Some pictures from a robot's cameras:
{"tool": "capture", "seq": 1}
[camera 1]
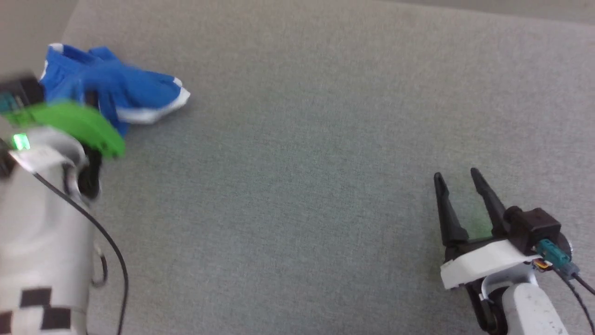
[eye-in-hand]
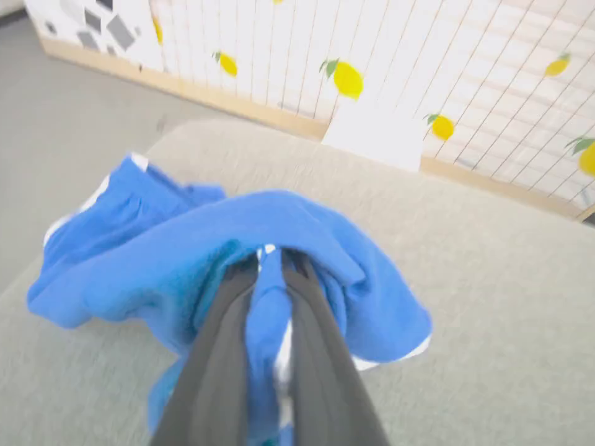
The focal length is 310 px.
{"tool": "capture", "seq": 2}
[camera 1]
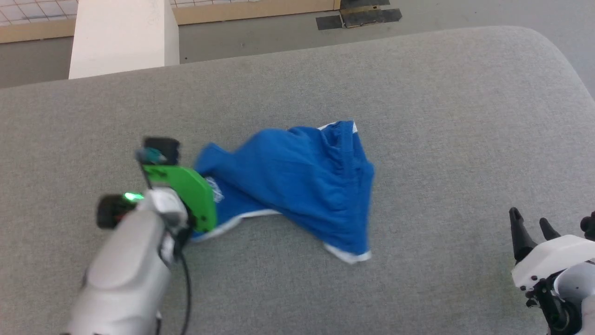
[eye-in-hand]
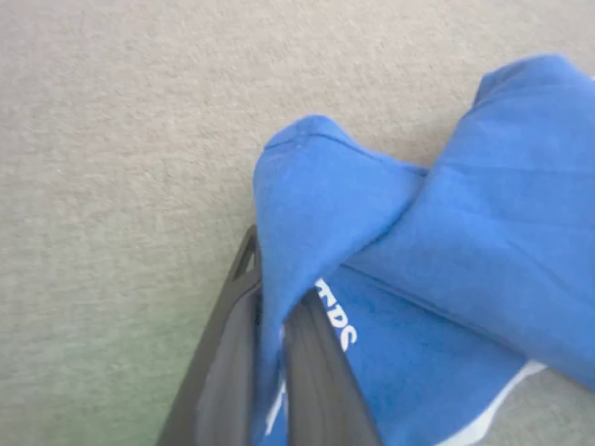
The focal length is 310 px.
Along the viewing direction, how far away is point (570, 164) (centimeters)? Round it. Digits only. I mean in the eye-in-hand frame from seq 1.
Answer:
76
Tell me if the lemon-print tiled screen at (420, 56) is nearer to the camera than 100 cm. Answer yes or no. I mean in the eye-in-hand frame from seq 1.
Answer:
yes
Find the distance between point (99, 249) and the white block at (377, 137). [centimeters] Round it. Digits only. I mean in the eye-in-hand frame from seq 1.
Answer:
69
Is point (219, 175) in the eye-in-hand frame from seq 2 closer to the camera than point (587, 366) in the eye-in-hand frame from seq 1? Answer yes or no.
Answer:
yes
